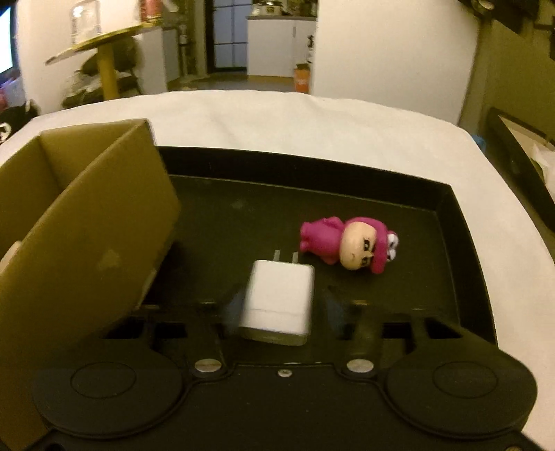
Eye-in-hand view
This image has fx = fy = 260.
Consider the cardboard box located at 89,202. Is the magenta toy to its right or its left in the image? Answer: Right.
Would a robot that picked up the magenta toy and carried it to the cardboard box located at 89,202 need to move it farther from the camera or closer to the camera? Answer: Closer.
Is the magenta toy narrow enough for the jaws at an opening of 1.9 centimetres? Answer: No.
